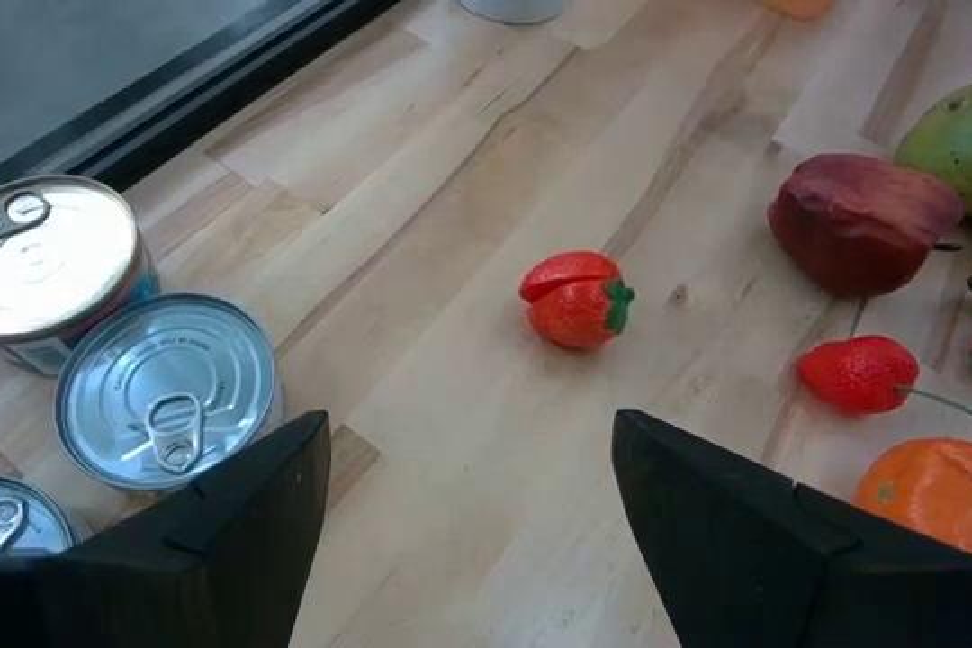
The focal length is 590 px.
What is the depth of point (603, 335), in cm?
26.4
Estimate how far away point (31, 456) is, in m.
0.25
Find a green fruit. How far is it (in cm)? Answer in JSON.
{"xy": [947, 143], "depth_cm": 32.2}
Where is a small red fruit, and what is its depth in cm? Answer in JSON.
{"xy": [855, 369], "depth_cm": 25.9}
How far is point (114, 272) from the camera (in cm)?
24.4
